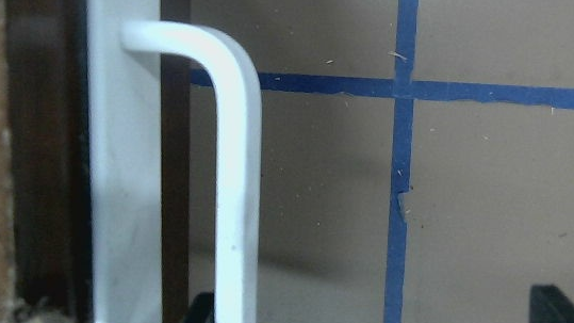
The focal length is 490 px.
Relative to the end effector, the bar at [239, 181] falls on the left.
